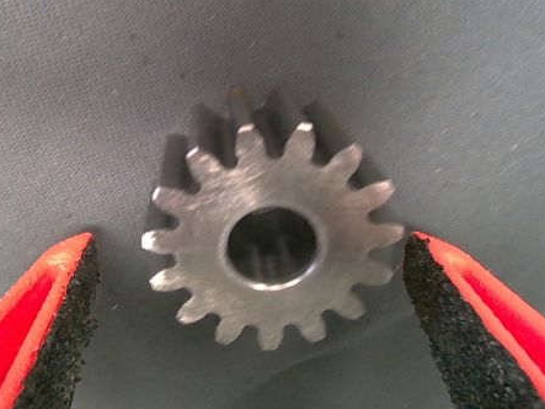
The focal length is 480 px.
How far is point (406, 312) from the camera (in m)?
0.11
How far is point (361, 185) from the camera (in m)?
0.08
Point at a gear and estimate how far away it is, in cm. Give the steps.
Location: (273, 237)
Edge pixels: (216, 337), (319, 148)
Span in the image = √((319 - 216)² + (337 - 148)²) = 215 px
Real span ≈ 3.8 cm
Distance from the camera = focal length × real span / span in the image = 480 × 3.8 / 215 = 8.5 cm
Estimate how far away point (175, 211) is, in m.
0.07
